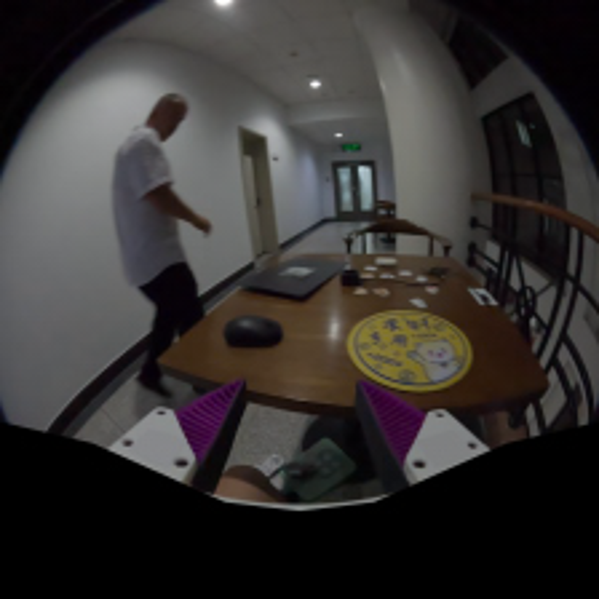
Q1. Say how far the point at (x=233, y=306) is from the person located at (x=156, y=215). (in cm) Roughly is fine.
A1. 45 centimeters

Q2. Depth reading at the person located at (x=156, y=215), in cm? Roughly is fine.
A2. 63 centimeters

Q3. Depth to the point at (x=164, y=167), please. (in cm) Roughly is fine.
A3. 56 centimeters

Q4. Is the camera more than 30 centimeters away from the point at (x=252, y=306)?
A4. Yes

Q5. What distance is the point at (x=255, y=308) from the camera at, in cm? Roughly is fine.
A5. 50 centimeters

